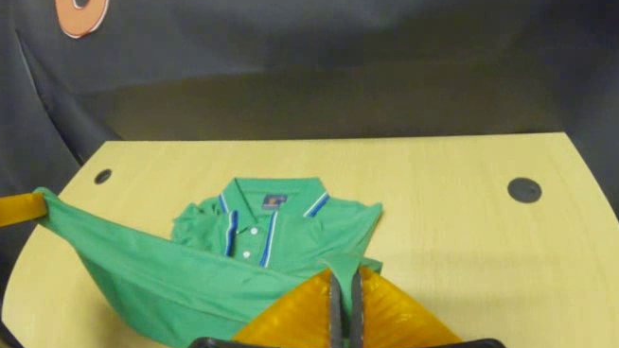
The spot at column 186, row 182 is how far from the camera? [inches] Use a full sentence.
The depth of the spot at column 186, row 182 is 21.3 in.
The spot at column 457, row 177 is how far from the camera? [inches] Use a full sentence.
The depth of the spot at column 457, row 177 is 16.5 in.
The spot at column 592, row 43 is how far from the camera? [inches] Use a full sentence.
The depth of the spot at column 592, row 43 is 9.3 in.
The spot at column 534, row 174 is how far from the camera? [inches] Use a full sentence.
The depth of the spot at column 534, row 174 is 14.8 in.
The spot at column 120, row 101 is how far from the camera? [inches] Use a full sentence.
The depth of the spot at column 120, row 101 is 22.4 in.
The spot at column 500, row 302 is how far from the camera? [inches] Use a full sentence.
The depth of the spot at column 500, row 302 is 10.3 in.
